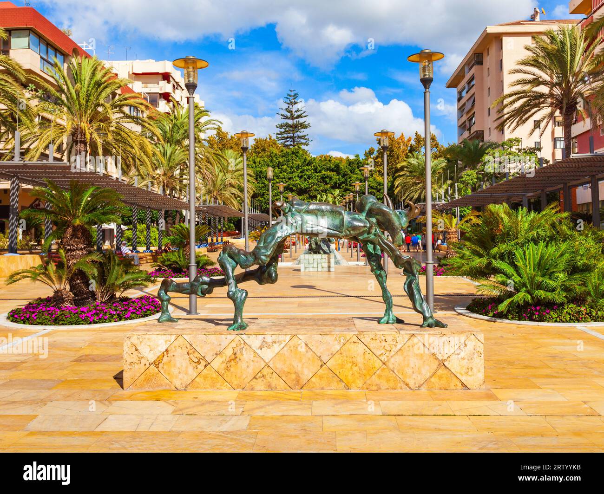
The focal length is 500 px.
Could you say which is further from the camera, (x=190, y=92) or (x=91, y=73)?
(x=91, y=73)

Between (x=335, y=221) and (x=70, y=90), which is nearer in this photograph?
(x=335, y=221)

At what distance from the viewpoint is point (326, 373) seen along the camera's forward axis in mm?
5629

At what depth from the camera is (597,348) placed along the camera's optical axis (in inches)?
300

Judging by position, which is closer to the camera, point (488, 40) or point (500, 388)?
point (500, 388)

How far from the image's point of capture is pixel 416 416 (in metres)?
4.81

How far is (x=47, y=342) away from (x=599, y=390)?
8.14m

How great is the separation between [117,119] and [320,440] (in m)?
22.3

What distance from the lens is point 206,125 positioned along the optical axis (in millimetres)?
31688

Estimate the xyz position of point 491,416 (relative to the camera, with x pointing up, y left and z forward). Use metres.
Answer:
(-1.64, -1.82, 4.79)

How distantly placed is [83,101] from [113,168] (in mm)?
28215

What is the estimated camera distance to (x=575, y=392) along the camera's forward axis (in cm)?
555

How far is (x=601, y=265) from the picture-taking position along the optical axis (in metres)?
9.84

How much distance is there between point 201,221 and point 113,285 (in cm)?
3272

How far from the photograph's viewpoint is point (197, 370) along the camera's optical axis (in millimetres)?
5668

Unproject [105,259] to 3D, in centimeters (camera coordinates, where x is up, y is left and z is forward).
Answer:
(-28, 437, 1107)

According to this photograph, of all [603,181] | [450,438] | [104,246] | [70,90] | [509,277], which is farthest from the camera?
[104,246]

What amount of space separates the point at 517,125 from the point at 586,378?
73.8ft

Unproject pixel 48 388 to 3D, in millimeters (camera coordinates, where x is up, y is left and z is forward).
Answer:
(-1675, 2997, 5867)

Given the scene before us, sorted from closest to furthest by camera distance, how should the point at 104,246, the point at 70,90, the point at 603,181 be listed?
the point at 70,90
the point at 603,181
the point at 104,246

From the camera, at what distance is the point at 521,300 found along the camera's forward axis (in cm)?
960
